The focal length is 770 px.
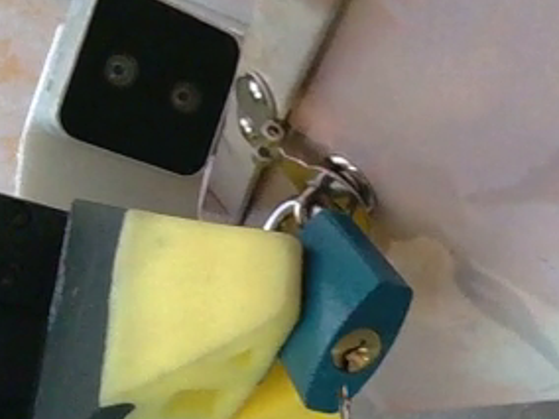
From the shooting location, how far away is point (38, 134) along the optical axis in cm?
20.4

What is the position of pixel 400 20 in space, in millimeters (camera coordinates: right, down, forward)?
(16, -25, 100)

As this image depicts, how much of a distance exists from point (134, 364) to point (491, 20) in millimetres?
80

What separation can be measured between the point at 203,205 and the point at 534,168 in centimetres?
12.7

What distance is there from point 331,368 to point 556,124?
52 mm

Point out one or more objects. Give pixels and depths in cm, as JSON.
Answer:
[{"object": "hasp", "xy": [260, 132], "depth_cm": 14.3}, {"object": "blue padlock", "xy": [339, 296], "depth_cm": 11.6}]

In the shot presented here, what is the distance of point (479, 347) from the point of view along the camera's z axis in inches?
5.27

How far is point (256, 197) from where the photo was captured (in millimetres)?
168

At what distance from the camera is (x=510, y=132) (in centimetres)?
9.4

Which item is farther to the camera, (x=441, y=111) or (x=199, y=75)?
(x=199, y=75)

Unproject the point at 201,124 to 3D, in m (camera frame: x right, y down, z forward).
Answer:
(-0.020, -0.022, 0.207)

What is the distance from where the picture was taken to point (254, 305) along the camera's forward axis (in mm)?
123

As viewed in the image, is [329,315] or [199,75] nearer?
[329,315]

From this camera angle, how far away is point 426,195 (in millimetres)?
119

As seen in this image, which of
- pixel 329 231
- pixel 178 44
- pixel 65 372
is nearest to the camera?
pixel 329 231

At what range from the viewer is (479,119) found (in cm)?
9.8

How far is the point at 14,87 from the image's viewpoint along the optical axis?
807mm

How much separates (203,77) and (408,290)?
11.1 cm
